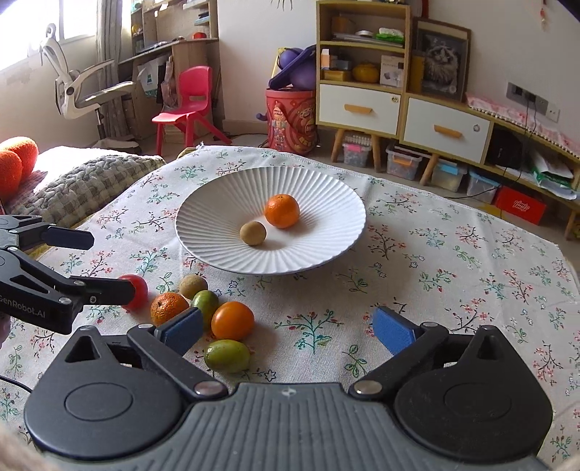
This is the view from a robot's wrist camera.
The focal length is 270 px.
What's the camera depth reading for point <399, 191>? About 404 mm.
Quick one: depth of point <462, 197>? About 1048 mm.
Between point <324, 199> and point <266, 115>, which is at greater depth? Point <266, 115>.
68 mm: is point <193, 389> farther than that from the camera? No.
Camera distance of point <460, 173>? About 1000 mm.
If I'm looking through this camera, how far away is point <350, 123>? About 1085 mm.
